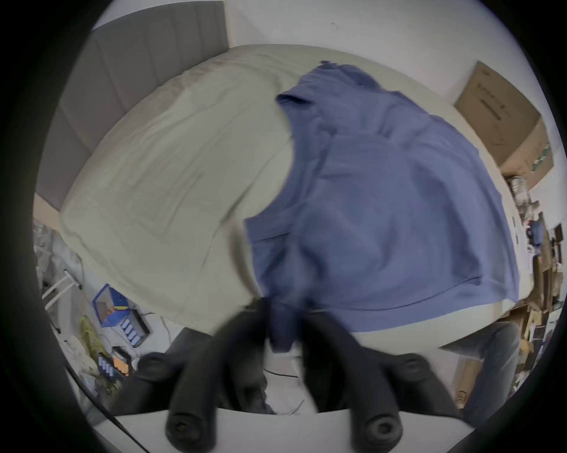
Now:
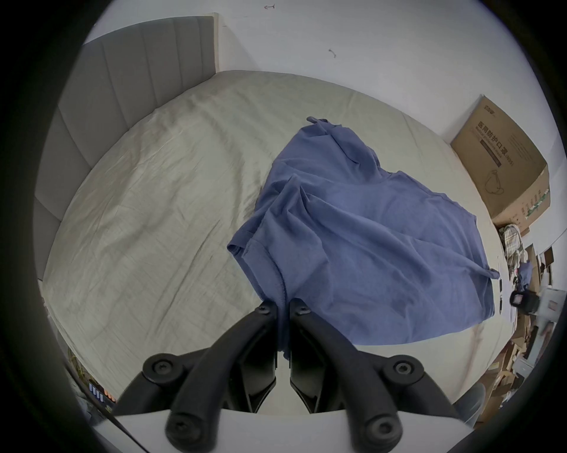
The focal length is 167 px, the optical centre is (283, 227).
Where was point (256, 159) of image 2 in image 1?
[284, 79]
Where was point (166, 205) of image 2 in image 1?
[216, 100]
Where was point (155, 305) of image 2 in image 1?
[203, 144]
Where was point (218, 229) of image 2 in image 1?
[263, 102]
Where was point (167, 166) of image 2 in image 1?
[211, 87]
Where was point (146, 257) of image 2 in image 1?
[198, 123]
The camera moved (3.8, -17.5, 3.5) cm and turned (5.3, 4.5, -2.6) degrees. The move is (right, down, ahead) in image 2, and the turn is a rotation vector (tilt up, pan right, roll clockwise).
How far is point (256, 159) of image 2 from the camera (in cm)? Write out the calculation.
Match in image 1: (284, 79)
Lens distortion: too large to triangulate
Depth ≈ 25.0 cm
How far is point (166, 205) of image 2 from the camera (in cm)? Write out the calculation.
Match in image 1: (216, 100)
Lens distortion: too large to triangulate
Depth ≈ 19.5 cm
